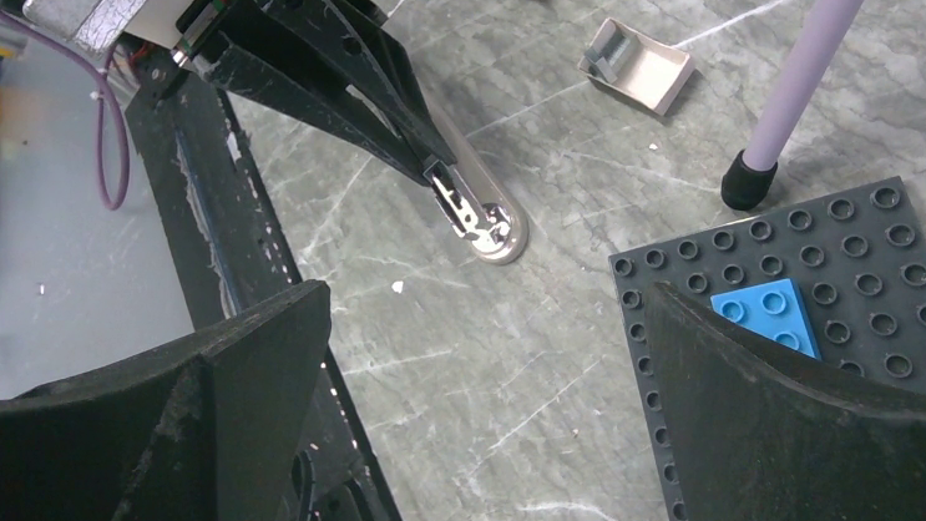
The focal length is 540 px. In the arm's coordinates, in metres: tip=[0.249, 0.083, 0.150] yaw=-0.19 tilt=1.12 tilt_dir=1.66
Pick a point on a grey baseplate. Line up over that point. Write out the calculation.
Grey baseplate: pixel (840, 242)
Going straight down, the gripper lands at: (636, 309)
Error right in the image ≈ 0.091 m
Error up in the image ≈ 0.026 m
Image right, in the arm's axes = (cos(yaw), sin(yaw)) = (cos(-0.19), sin(-0.19)) = (0.982, -0.189)
Image up, in the arm's axes = (-sin(yaw), cos(yaw)) = (0.189, 0.982)
Move = error right × image right + error up × image up = 0.091 × (0.982, -0.189) + 0.026 × (0.189, 0.982) = (0.094, 0.008) m
Goal = tip + move = (0.249, 0.083) + (0.094, 0.008) = (0.343, 0.091) m
Length of the move = √(0.094² + 0.008²) = 0.094 m
Lined up to begin with (within 0.02 m)? 0.094 ≥ 0.02, so no
